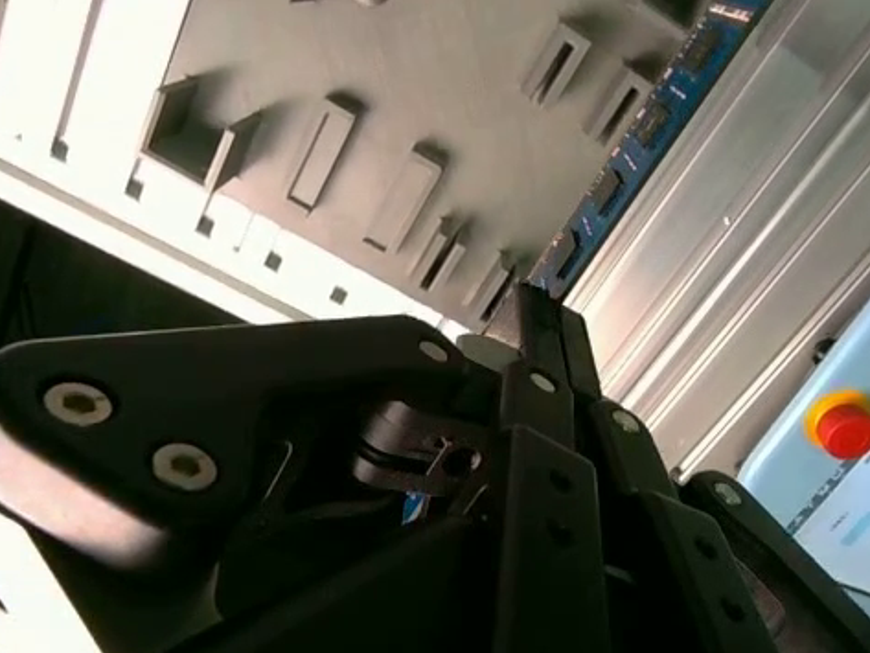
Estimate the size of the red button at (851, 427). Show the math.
Physical size ≈ 2.8 cm
Edges: (827, 452), (866, 413)
Apparent size = √((866 − 827)² + (452 − 413)²) = 55 px
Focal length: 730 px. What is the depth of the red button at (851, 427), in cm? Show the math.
Distance from the camera = focal length × physical size / apparent size = 730 × 2.8 / 55 = 37.2 cm
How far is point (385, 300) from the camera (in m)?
0.410
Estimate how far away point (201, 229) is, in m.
0.393
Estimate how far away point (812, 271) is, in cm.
39.7
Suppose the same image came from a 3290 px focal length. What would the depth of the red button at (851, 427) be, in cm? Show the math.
Distance from the camera = focal length × physical size / apparent size = 3290 × 2.8 / 55 = 167.5 cm
